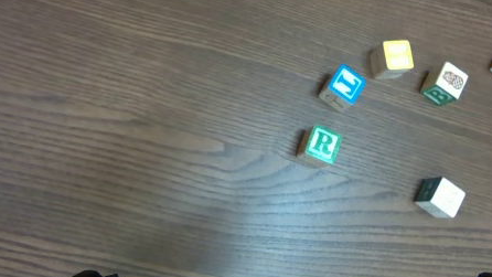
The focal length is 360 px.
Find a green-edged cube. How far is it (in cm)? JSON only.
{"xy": [318, 149], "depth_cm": 33.3}
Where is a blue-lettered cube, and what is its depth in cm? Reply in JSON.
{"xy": [342, 88], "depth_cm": 34.4}
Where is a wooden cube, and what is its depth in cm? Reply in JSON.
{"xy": [444, 86], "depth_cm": 37.0}
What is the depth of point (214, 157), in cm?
34.1
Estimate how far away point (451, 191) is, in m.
0.36
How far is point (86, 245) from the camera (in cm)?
30.9
